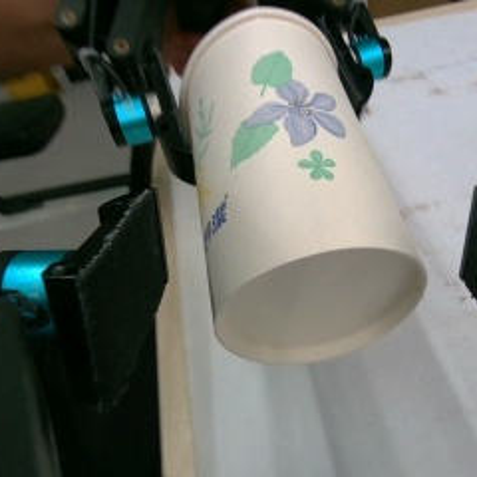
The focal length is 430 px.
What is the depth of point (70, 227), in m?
1.33
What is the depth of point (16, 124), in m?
0.34
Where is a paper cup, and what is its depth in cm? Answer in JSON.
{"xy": [317, 273], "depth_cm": 9.0}
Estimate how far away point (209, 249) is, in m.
0.10
